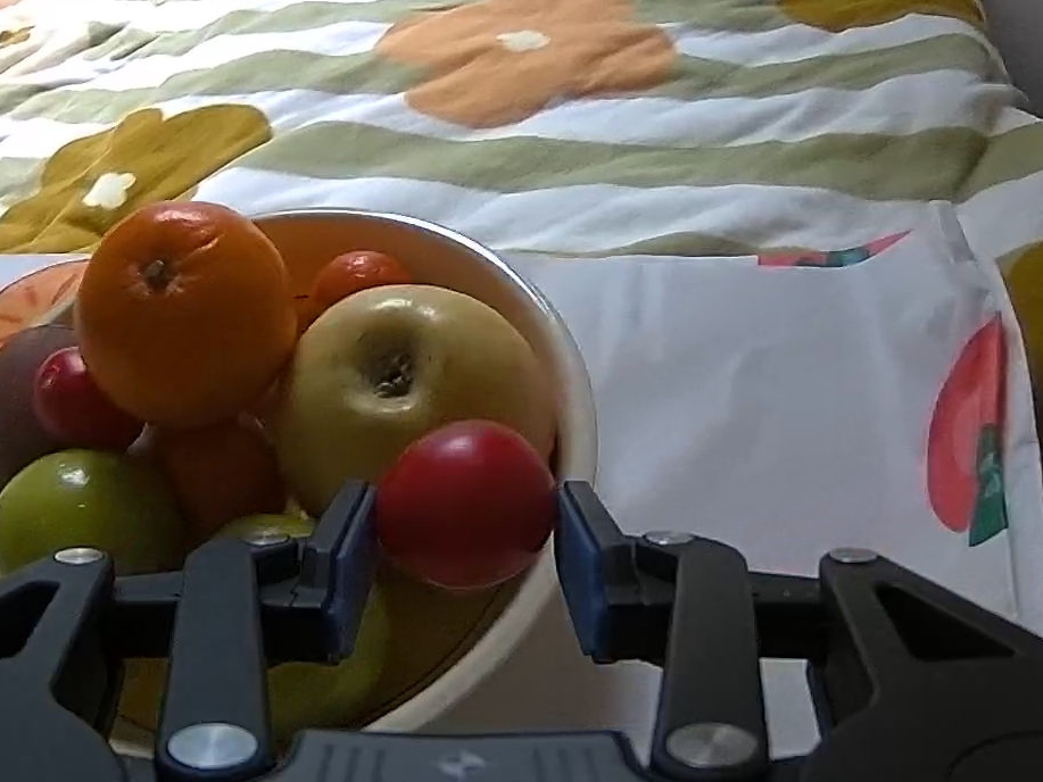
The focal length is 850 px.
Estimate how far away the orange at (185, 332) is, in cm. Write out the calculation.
Actual size ≈ 5.7 cm
Opposite edges: (185, 201), (185, 427)
Size in pixels = 427 − 201 = 226 px
Depth = focal length × actual size ÷ size in pixels = 850 × 5.7 ÷ 226 = 21.4 cm
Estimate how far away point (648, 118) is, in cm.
68.9
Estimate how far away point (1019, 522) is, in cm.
16.6
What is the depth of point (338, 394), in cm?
19.9
